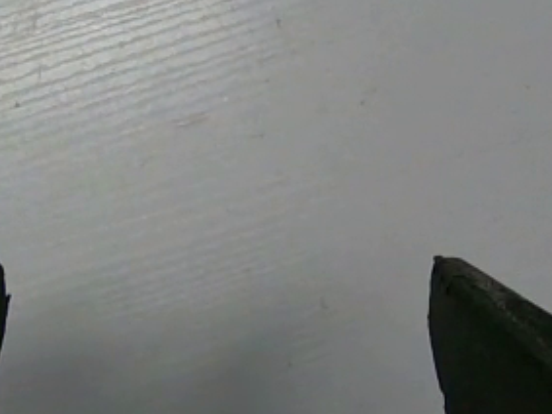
how far away is the spot at pixel (215, 389) from the camera in this shot
Answer in inches. Roughly is fine.
=> 10
How far is the spot at pixel (153, 112) away from the spot at pixel (391, 387)? Answer in inches. Roughly is fine.
=> 5
What is the distance between the spot at pixel (252, 133) and the spot at pixel (350, 266), measured point to point? Answer in inches. Roughly is fine.
=> 2
depth of the spot at pixel (543, 20)
Answer in inches. Roughly is fine.
=> 11
How much distance separates the camera from the spot at pixel (350, 266)? Answer in inches. Roughly is fine.
=> 11
At what distance from the camera does the spot at pixel (252, 133) appear? Answer in inches. Roughly is fine.
=> 10
Tell me how far into the scene the spot at pixel (391, 387) sits, measured from the camera. Answer in inches. Roughly is fine.
=> 11
i need the depth for the spot at pixel (387, 194)
Answer in inches. Roughly is fine.
=> 11
